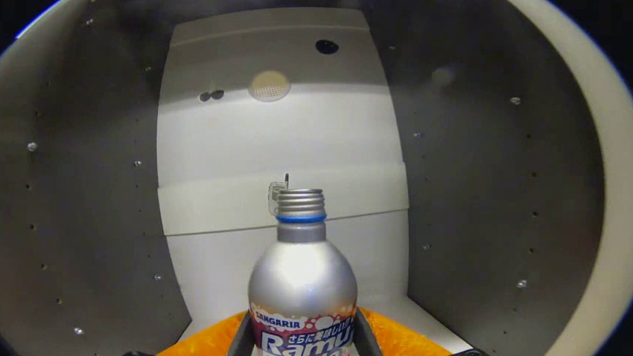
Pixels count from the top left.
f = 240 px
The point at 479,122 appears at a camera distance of 167 mm.
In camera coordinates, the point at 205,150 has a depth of 286 mm.
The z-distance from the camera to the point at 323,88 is 319 mm.
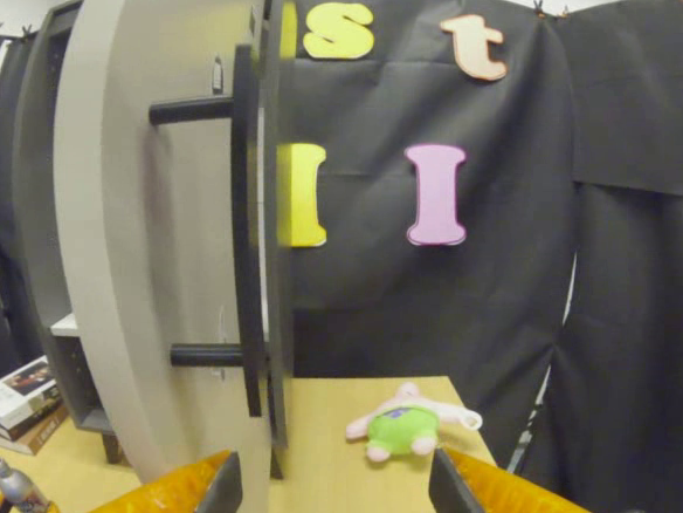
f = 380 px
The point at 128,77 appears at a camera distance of 84 mm.
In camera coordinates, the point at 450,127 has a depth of 919 mm.
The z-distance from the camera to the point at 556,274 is 925 mm.
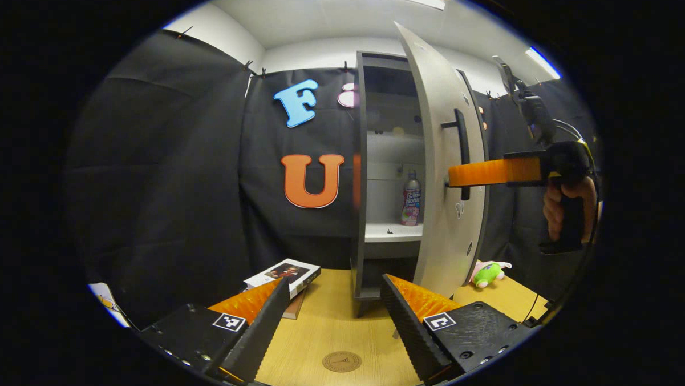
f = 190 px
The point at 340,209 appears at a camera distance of 850 mm.
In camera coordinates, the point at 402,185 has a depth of 675 mm.
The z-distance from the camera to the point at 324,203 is 852 mm.
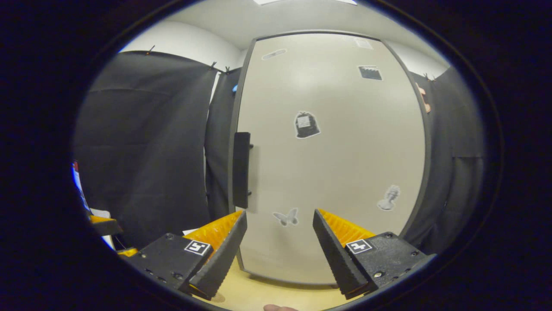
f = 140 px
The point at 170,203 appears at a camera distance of 664 mm.
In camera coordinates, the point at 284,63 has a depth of 232 mm.
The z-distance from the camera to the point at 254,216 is 260 mm.
